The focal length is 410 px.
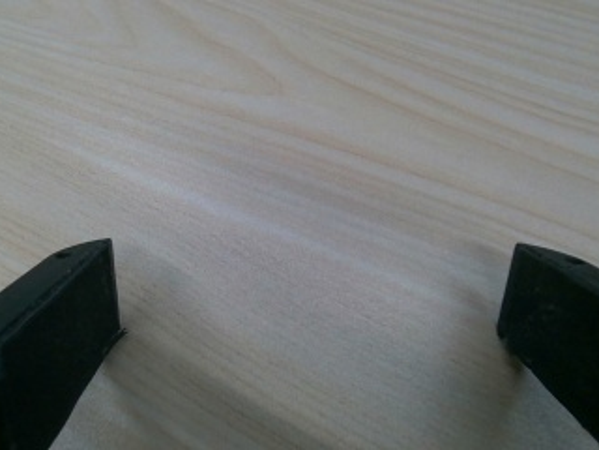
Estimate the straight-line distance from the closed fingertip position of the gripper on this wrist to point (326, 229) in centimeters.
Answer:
0.9

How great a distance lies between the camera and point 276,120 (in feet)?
0.422

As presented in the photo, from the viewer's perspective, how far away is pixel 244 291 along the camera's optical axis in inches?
4.05

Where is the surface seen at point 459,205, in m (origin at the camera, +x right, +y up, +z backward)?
(0.045, 0.006, -0.119)

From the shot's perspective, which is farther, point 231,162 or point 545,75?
point 545,75

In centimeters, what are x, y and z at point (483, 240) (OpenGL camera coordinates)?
(5.0, -0.4, -11.5)

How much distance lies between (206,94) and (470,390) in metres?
0.113

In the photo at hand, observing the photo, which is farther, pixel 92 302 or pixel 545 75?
pixel 545 75

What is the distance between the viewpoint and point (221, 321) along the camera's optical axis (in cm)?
9.9

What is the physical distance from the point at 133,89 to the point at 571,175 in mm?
139

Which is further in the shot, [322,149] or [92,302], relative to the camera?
[322,149]

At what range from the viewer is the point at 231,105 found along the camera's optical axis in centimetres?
13.0

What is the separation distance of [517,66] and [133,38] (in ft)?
0.446

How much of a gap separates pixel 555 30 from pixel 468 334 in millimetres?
124

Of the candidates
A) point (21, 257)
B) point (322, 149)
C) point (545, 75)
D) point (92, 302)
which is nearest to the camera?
point (92, 302)

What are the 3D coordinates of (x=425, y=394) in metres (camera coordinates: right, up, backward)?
(0.029, -0.039, -0.096)

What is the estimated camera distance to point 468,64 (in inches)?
5.75

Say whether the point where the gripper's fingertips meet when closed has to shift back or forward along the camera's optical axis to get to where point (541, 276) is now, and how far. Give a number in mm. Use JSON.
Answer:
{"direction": "back", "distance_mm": 35}

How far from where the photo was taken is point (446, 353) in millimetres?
100

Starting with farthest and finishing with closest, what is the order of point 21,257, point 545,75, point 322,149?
point 545,75 → point 322,149 → point 21,257

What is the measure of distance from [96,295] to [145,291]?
2.9 cm

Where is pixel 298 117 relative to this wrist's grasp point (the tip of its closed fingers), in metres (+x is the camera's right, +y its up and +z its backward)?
(0.000, 0.041, -0.017)

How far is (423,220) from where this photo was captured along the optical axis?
0.116 m

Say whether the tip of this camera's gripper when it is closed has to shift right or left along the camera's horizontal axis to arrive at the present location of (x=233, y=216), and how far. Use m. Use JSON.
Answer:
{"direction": "left", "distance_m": 0.018}

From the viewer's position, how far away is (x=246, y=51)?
0.466 feet

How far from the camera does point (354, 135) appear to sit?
5.05 inches

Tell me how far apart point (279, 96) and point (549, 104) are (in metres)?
0.089
